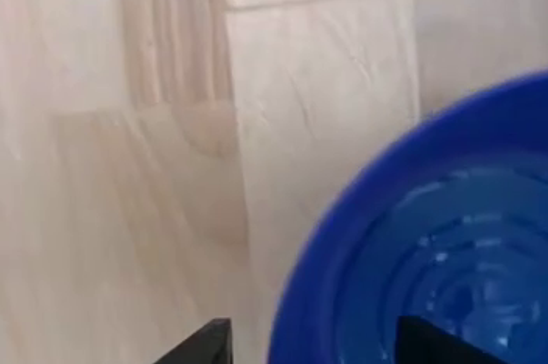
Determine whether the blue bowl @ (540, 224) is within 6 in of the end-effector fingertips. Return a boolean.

true

